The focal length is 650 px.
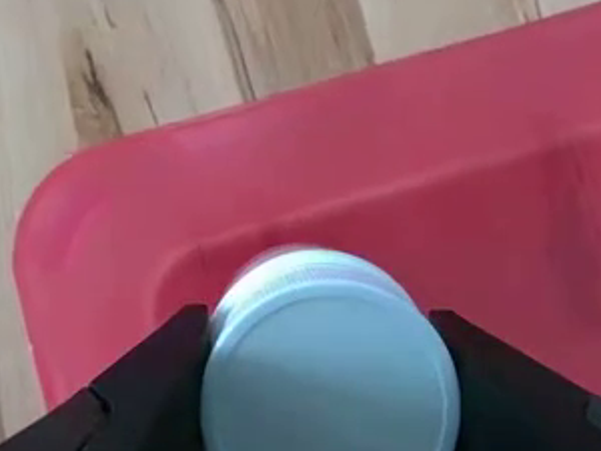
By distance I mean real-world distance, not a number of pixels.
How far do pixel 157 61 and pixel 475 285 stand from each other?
109mm

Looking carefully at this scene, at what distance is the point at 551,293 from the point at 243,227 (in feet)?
0.275

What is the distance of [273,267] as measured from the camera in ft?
0.316

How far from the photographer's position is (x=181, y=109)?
0.184 meters

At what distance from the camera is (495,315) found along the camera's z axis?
174 millimetres

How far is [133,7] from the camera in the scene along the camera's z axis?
190mm

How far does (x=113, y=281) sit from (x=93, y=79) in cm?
6.0

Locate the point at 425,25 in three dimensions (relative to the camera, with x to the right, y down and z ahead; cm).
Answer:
(3.6, -5.9, 19.2)

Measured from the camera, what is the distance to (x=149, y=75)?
186 mm

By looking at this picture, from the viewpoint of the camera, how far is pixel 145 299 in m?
0.171

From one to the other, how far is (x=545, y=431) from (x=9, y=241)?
150 mm

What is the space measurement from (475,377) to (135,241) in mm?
112

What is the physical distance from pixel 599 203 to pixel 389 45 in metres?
0.073

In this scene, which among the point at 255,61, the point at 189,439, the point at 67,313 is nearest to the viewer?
the point at 189,439

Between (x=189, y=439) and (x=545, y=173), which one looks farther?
(x=545, y=173)

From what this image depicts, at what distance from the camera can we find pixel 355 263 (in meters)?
0.098

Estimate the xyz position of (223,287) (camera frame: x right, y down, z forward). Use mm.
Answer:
(-21, 16, 172)

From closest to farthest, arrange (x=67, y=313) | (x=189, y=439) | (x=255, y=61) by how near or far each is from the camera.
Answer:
1. (x=189, y=439)
2. (x=67, y=313)
3. (x=255, y=61)

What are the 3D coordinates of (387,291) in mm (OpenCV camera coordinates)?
(11, 9, 86)

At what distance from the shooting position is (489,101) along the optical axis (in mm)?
182

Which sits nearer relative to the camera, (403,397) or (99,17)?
(403,397)

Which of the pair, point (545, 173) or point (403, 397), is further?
point (545, 173)

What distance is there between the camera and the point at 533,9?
0.195 metres
